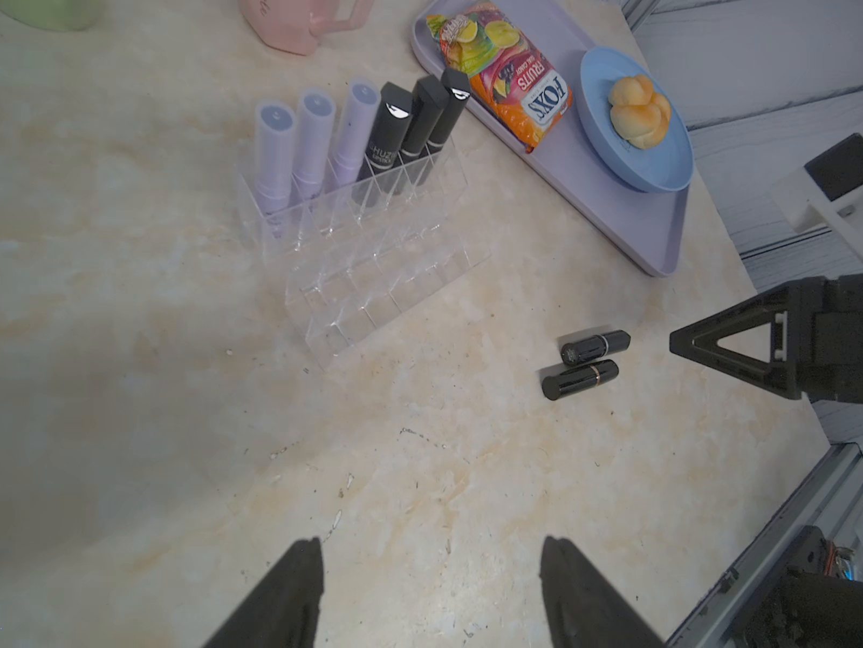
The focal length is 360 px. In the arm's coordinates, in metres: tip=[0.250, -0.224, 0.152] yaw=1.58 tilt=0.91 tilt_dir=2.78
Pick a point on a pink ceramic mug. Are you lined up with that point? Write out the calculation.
Pink ceramic mug: pixel (288, 23)
Going straight down, the gripper lands at: (322, 515)
Gap right in the image ≈ -0.060 m
Gap up in the image ≈ 0.307 m
Image right, in the arm's axes = (cos(yaw), sin(yaw)) = (cos(1.58), sin(1.58)) = (-0.009, 1.000)
Image up, in the arm's axes = (-sin(yaw), cos(yaw)) = (-1.000, -0.009)
Move = gap right * image right + gap up * image up = -0.060 * (-0.009, 1.000) + 0.307 * (-1.000, -0.009) = (-0.306, -0.063) m
Goal = tip + move = (0.250, -0.224) + (-0.306, -0.063) = (-0.056, -0.287) m
Distance to move = sqrt((-0.306)^2 + (-0.063)^2) = 0.312 m
Lined up (within 0.02 m)? 0.312 >= 0.02, so no
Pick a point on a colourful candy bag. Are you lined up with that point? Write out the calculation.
Colourful candy bag: pixel (515, 82)
Going straight down, the gripper lands at: (322, 515)
Gap right in the image ≈ 0.143 m
Gap up in the image ≈ 0.361 m
Image right, in the arm's axes = (cos(yaw), sin(yaw)) = (cos(1.58), sin(1.58)) = (-0.009, 1.000)
Image up, in the arm's axes = (-sin(yaw), cos(yaw)) = (-1.000, -0.009)
Move = gap right * image right + gap up * image up = 0.143 * (-0.009, 1.000) + 0.361 * (-1.000, -0.009) = (-0.362, 0.140) m
Goal = tip + move = (0.250, -0.224) + (-0.362, 0.140) = (-0.112, -0.084) m
Distance to move = sqrt((-0.362)^2 + 0.140^2) = 0.388 m
Lined up (within 0.02 m)? 0.388 >= 0.02, so no
